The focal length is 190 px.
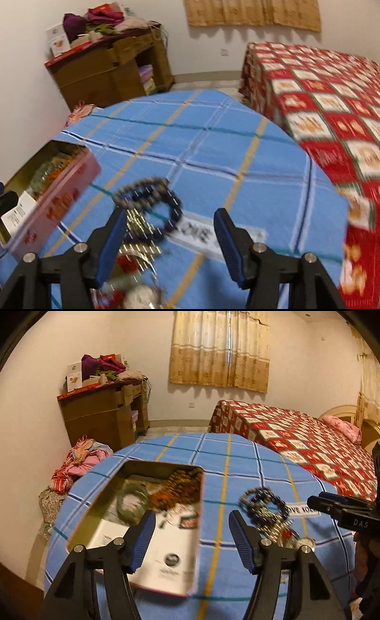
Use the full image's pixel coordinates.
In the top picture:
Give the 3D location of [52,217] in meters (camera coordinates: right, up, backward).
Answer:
(-0.177, -0.081, -0.183)

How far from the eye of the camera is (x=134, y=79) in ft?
4.16

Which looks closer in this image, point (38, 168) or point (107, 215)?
point (107, 215)

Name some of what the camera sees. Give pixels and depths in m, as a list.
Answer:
- wristwatch (140, 301): 0.110 m
- white label (203, 233): 0.165 m
- open pink box (52, 215): 0.184 m

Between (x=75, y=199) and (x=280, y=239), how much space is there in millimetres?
256

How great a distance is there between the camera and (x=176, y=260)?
0.15 meters

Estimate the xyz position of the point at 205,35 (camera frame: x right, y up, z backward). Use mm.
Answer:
(210, 1324, -1757)

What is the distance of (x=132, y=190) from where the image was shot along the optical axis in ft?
0.70

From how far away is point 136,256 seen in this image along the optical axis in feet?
0.47

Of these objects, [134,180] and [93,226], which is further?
[134,180]

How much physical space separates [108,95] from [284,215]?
1288mm

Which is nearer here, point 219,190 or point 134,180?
point 219,190

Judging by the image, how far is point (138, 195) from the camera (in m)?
0.20

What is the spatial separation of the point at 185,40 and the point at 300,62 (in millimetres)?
1632

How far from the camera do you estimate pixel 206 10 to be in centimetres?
149.5

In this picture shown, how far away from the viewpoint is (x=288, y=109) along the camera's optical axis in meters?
0.34

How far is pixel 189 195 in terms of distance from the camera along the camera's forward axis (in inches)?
7.94

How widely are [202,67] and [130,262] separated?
222.4 centimetres
